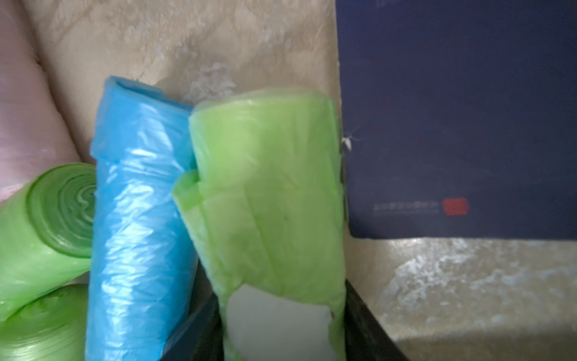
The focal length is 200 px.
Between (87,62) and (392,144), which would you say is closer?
(392,144)

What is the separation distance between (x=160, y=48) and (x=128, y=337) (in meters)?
0.14

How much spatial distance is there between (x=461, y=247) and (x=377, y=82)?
76 mm

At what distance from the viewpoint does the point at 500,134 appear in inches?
2.77

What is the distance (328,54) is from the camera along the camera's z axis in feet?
0.29

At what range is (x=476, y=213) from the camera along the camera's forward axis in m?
0.07

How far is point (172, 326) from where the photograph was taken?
0.11 metres

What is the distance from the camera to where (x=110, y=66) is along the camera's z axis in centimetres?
12.3

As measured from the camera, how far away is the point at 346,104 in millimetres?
84

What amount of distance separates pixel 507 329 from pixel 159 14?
22.3 cm

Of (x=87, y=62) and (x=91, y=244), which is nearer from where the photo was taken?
(x=91, y=244)

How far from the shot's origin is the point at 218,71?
10.8 centimetres

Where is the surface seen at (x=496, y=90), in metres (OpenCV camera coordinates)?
(0.074, -0.029, 0.070)

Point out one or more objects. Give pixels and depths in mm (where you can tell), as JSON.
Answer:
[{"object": "navy booklet", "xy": [452, 124], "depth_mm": 74}, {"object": "light green roll", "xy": [268, 194]}, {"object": "blue roll", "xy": [138, 218], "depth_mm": 89}]

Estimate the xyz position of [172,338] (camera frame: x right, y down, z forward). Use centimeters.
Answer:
(-5.8, 7.7, 10.5)

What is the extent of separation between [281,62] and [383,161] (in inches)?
2.51

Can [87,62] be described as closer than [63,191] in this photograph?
No

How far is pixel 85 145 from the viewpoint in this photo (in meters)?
0.13
